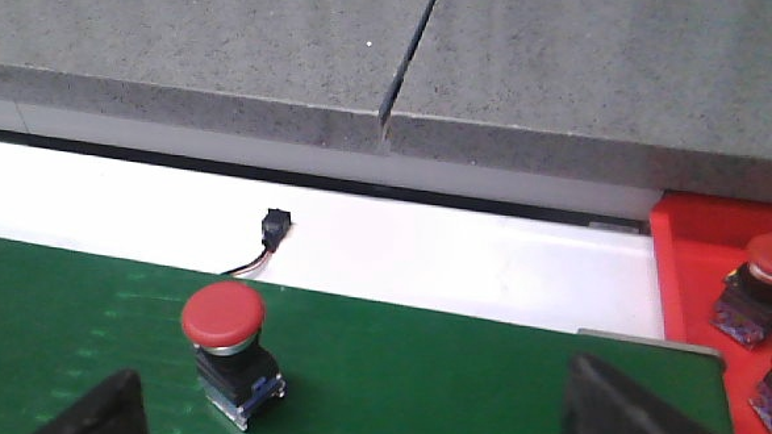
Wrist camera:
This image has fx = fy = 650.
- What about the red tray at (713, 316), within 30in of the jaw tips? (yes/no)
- Yes
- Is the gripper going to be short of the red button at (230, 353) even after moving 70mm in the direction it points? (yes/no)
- Yes
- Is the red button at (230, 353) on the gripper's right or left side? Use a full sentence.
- In the photo, the red button at (230, 353) is found to the left of the gripper.
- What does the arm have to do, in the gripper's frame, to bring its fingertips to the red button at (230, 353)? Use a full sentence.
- The TCP reaches the red button at (230, 353) after a tool-frame translation of 2.2in to the left, 3.2in down and 6.2in forward.
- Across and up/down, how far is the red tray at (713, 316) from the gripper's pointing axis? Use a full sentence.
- In the tool frame, pointing the fingers straight at the red tray at (713, 316) calls for a shift of 9.8in to the right and 5.5in down.
